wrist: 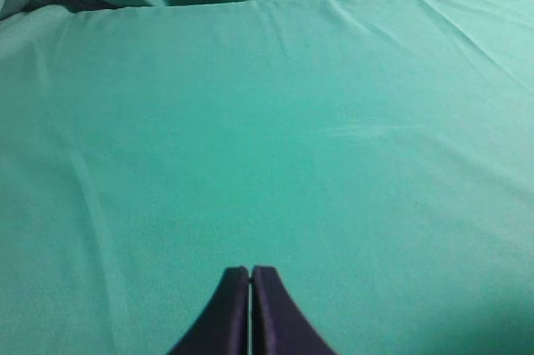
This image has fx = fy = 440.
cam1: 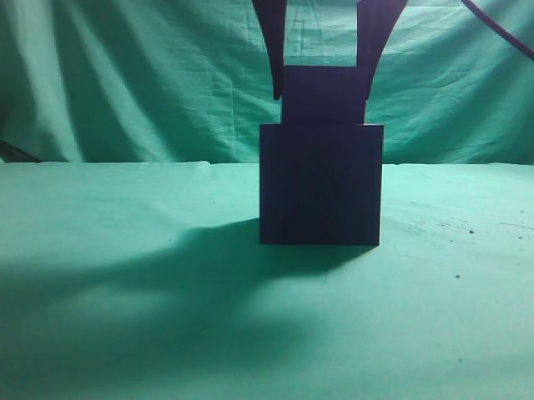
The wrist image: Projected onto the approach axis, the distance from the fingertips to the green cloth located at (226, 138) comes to 10.8 in.
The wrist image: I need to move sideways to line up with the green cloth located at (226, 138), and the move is 0.8 in to the left.
